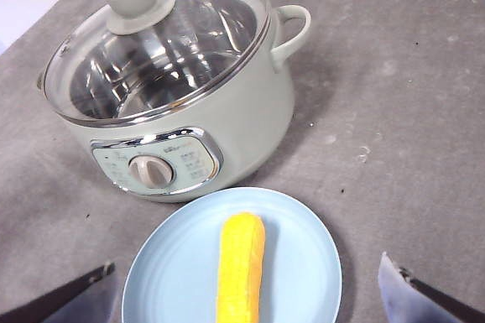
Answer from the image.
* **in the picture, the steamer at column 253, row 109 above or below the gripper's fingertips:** above
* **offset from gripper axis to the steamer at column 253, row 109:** 0.3 cm to the right, then 2.4 cm up
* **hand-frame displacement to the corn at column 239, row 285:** 1.0 cm to the left, then 10.7 cm down, then 15.2 cm forward
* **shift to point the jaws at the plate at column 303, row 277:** 4.6 cm to the right, then 11.4 cm down
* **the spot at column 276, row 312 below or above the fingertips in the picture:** below
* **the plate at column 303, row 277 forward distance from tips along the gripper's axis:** 17.4 cm
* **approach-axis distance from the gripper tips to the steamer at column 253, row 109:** 24.4 cm
